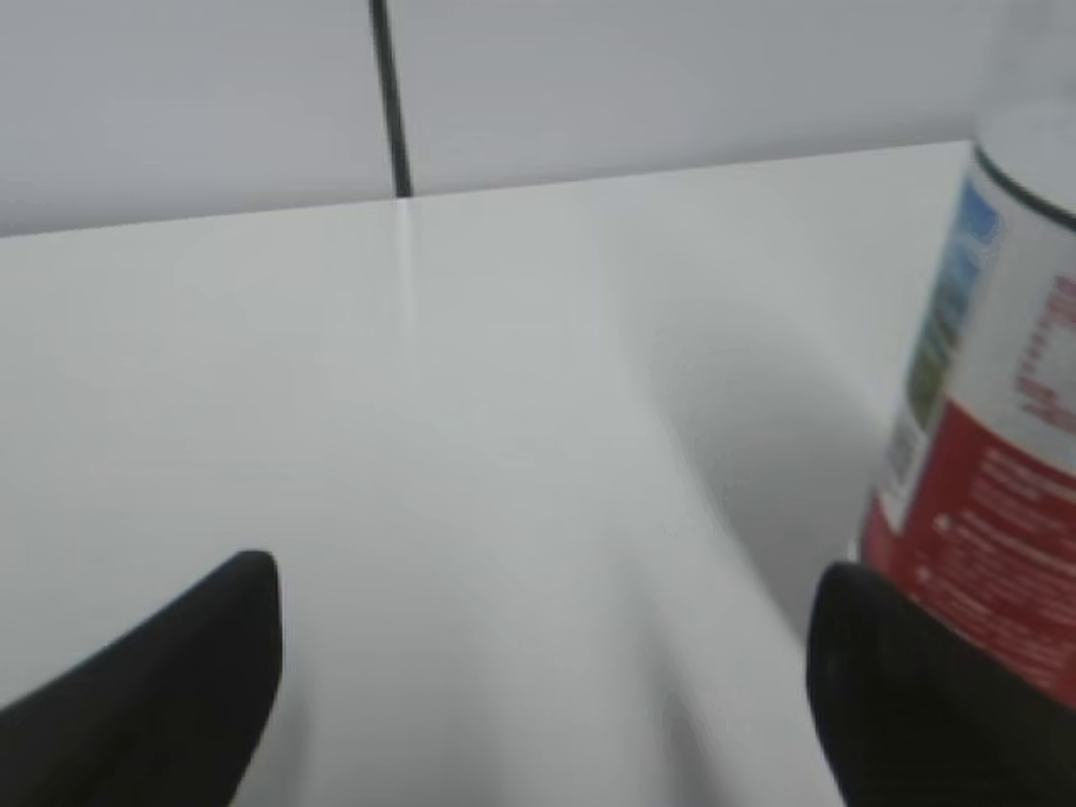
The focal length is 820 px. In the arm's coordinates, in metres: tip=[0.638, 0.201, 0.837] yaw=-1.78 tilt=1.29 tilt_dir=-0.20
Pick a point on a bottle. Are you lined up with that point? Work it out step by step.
Bottle: pixel (996, 437)
Going straight down, the gripper lands: below the image
Gap right in the image ≈ 0.066 m
Gap up in the image ≈ 0.020 m
Image right, in the arm's axes = (cos(yaw), sin(yaw)) = (cos(-1.78), sin(-1.78)) = (-0.208, -0.978)
Image up, in the arm's axes = (-sin(yaw), cos(yaw)) = (0.978, -0.208)
Move = gap right × image right + gap up × image up = 0.066 × (-0.208, -0.978) + 0.020 × (0.978, -0.208) = (0.006, -0.069) m
New position = tip + move = (0.638, 0.201) + (0.006, -0.069) = (0.644, 0.132) m
Length of the move = √(0.006² + (-0.069)²) = 0.069 m
Lined up (within 0.02 m)? 0.069 ≥ 0.02, so no
